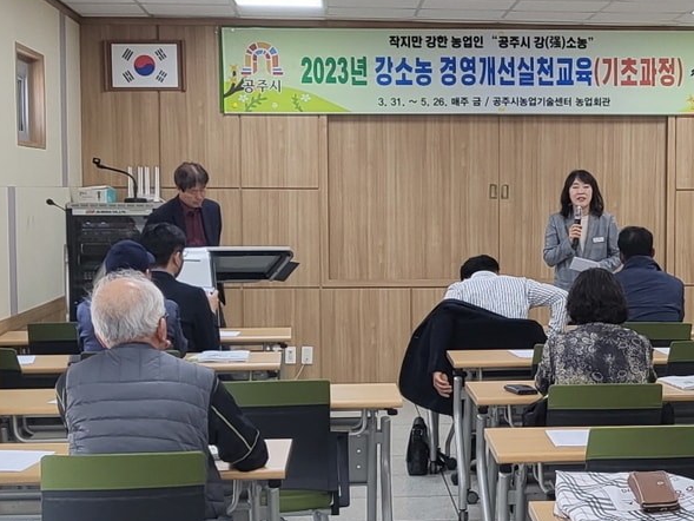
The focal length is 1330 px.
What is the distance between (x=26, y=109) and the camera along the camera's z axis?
932 centimetres

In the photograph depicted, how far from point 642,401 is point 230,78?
22.3 ft

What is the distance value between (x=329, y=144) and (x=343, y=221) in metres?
0.63

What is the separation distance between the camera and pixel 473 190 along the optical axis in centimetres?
1116

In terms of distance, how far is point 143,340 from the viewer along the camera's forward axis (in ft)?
12.5

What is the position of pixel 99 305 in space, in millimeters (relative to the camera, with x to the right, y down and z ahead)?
(-672, 128, 3789)

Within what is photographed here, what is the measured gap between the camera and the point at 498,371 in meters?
6.72

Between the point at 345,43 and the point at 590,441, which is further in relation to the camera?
the point at 345,43

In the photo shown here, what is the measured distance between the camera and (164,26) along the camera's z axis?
1099 centimetres

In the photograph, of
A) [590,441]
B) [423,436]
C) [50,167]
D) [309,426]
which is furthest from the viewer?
[50,167]

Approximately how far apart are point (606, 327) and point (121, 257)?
7.54 ft

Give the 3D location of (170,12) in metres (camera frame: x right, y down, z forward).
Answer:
(-1.32, -1.87, 10.55)

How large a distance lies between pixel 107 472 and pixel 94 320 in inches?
18.4

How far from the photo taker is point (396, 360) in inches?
437

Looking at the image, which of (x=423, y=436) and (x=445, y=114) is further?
(x=445, y=114)

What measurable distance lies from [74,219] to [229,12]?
241 centimetres

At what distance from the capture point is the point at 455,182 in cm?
1116

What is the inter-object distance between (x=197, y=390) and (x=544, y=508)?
3.49ft

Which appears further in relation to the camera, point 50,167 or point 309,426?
point 50,167

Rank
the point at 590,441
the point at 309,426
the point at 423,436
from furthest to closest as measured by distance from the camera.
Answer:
the point at 423,436, the point at 309,426, the point at 590,441

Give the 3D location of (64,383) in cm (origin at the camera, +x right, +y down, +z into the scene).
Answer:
(-80, 35, 391)

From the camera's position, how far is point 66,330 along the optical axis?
7455 mm

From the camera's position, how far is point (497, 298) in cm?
685
